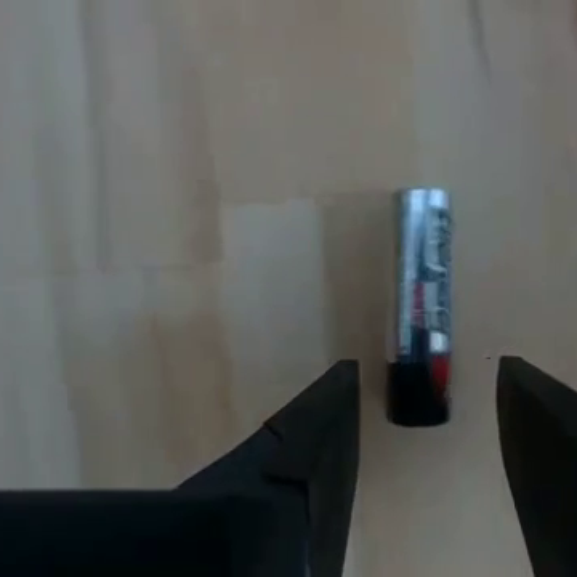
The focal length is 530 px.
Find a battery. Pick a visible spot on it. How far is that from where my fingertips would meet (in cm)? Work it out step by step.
Where the fingertips would meet: pixel (416, 381), depth ≈ 10.9 cm
Battery: pixel (420, 363), depth ≈ 10.9 cm
Ahead = object depth - fingertip depth = 10.9 - 10.9 = 0.0 cm
Right of the fingertips ≈ 0.1 cm
Down from the fingertips ≈ -0.4 cm
Distance = sqrt(ahead^2 + right^2 + down^2) = sqrt(0.0^2 + 0.1^2 + (-0.4)^2) = 0.4 cm
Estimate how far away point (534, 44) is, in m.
0.120
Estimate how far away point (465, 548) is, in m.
0.121
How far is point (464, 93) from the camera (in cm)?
11.9
